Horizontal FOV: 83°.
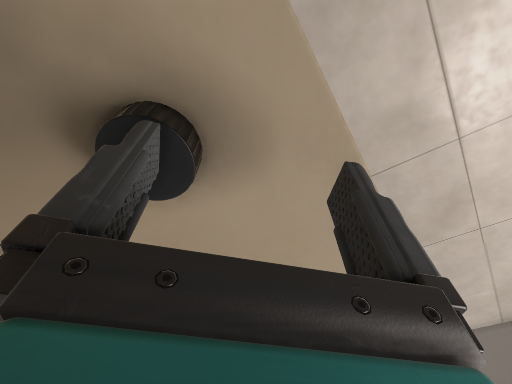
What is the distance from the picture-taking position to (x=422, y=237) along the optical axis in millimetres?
1285

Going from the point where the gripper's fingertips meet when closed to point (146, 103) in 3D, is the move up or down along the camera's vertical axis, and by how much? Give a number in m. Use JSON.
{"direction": "up", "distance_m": 0.038}

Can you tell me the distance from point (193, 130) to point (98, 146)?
5.6cm

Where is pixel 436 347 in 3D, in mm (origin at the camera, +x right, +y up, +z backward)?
(38, -33, -60)

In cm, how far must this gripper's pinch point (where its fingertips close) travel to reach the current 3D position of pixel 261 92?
4.7

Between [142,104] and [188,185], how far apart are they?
2.14 inches

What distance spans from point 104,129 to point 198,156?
5.4 centimetres

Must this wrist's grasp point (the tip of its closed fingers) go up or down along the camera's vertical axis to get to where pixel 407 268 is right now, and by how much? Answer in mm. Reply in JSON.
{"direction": "down", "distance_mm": 39}

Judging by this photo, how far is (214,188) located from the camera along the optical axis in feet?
0.693

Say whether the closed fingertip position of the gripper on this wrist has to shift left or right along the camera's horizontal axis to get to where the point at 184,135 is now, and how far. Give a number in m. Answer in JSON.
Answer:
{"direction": "left", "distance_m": 0.039}

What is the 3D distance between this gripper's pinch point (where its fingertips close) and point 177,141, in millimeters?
46

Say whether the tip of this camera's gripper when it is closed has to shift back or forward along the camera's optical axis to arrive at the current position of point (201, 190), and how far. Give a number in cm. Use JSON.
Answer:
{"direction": "forward", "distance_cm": 6.0}

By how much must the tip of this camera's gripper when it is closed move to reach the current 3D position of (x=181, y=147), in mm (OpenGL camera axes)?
(-40, 12, -14)

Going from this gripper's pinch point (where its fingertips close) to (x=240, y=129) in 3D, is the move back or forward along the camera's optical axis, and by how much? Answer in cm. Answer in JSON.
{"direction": "forward", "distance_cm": 2.9}

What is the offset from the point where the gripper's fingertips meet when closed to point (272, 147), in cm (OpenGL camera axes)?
(1.4, 1.5, -3.6)

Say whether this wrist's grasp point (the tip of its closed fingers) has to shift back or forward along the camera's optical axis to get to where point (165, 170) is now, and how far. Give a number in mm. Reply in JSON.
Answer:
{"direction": "forward", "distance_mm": 24}

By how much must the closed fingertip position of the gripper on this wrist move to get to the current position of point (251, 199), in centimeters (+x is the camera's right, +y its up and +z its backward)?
(-0.1, -2.0, -6.3)

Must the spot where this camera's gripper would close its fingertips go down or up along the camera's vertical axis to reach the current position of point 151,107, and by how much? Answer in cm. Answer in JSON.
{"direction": "up", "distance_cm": 3.5}

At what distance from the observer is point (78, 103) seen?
0.176m

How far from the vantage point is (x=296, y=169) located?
7.82 inches
